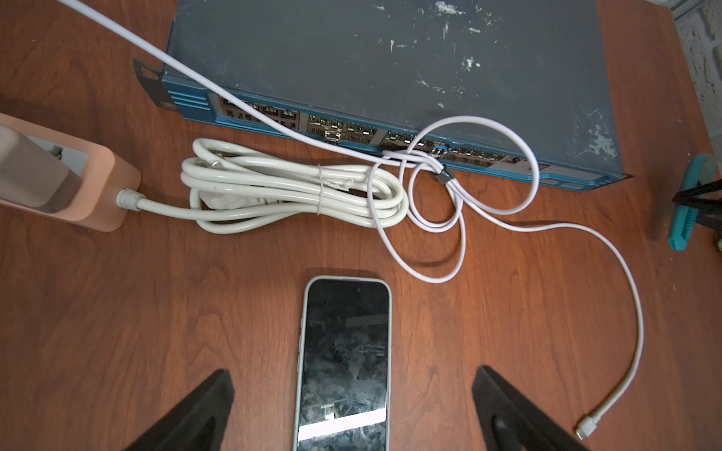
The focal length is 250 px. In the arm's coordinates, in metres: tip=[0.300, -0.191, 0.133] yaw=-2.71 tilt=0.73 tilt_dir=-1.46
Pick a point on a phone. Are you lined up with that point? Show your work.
Phone: pixel (344, 343)
Spot straight below the gripper: (317, 332)
Offset right in the picture ~ 0.021 m
Offset up in the picture ~ -0.010 m
Picture right, in the arm's axes = (cos(yaw), sin(yaw)) = (cos(-2.71), sin(-2.71)) = (-0.908, -0.418)
Picture up, in the arm's axes = (-sin(yaw), cos(yaw)) = (0.418, -0.908)
Move = offset right * picture right + offset up * picture up = 0.021 * (-0.908, -0.418) + (-0.010) * (0.418, -0.908) = (-0.023, 0.000) m
New position = tip + move = (0.300, -0.191) + (-0.023, 0.000) = (0.277, -0.191) m
Distance to move = sqrt((-0.023)**2 + 0.000**2) = 0.023 m
Lined up (within 0.02 m)? 0.023 >= 0.02, so no
